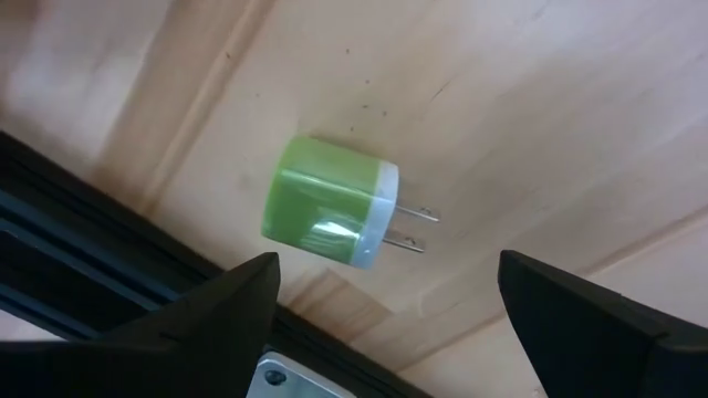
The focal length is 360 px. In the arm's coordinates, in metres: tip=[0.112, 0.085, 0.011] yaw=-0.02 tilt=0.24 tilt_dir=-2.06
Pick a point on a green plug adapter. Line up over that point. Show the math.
Green plug adapter: at (333, 203)
Going straight down, the gripper lands at: (392, 219)
Error right in the image ≈ -0.015 m
Error up in the image ≈ 0.023 m
Image right, in the arm's axes = (cos(yaw), sin(yaw)) = (cos(-0.02), sin(-0.02)) = (1.000, -0.020)
Image up, in the arm's axes = (-sin(yaw), cos(yaw)) = (0.020, 1.000)
Move = error right × image right + error up × image up = -0.015 × (1.000, -0.020) + 0.023 × (0.020, 1.000) = (-0.015, 0.023) m
Goal = tip + move = (0.112, 0.085) + (-0.015, 0.023) = (0.097, 0.108) m
Distance to move = √((-0.015)² + 0.023²) = 0.027 m
Lined up before the move (within 0.02 m)? 0.027 ≥ 0.02, so no
